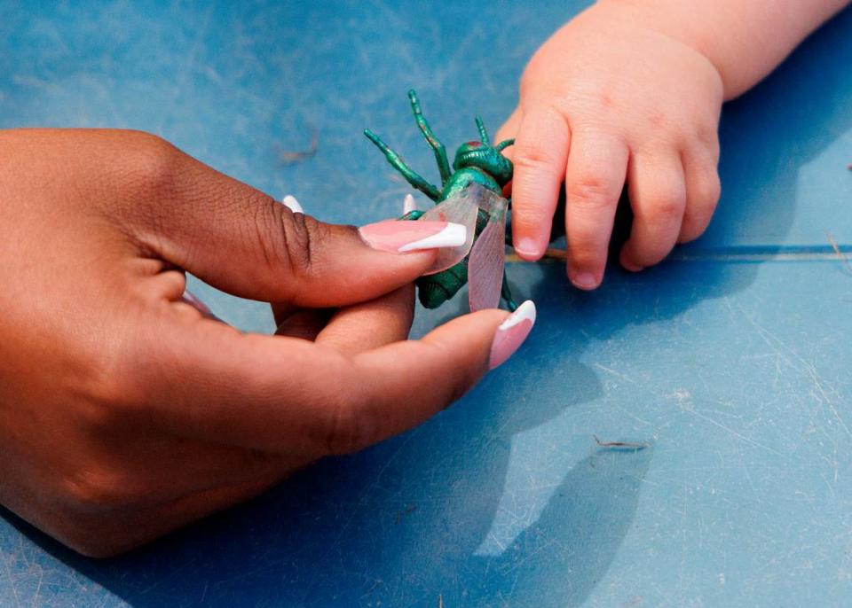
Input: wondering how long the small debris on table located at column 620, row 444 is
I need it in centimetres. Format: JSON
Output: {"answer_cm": 1.1}
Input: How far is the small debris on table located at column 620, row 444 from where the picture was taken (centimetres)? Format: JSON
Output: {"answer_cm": 22.7}
